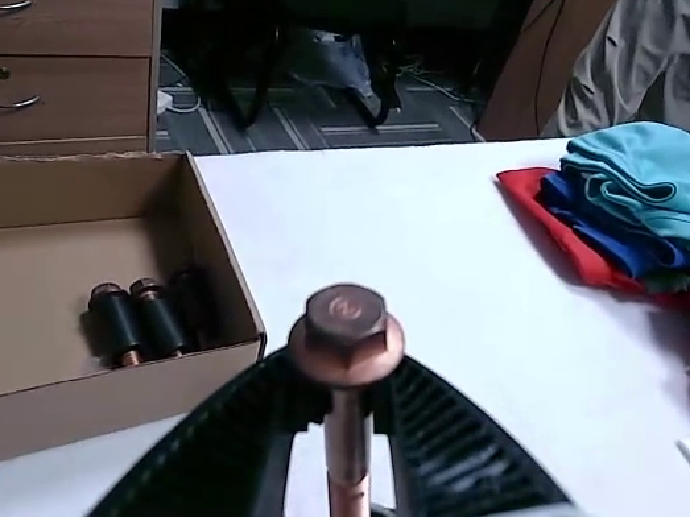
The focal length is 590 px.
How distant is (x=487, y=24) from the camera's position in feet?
7.565

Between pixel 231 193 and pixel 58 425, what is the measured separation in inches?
8.45

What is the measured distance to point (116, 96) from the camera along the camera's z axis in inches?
46.93

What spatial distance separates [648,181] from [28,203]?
1.472ft

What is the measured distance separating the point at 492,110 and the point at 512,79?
14.5 centimetres

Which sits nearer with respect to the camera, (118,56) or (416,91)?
(118,56)

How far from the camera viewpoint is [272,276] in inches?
15.52

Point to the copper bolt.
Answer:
(345, 322)

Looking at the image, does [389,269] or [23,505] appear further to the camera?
[389,269]

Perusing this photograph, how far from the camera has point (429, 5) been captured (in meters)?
2.138

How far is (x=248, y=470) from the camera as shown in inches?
3.63

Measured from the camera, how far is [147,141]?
130.2cm

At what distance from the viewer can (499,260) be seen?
0.460m

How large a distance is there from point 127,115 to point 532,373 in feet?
3.550

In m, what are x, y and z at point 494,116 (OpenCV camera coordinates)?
(0.542, -0.516, 2.141)

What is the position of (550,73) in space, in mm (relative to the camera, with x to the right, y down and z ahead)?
(654, -589, 1866)

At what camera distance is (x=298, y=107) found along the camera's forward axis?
1994mm

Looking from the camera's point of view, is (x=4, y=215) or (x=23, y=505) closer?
(x=23, y=505)
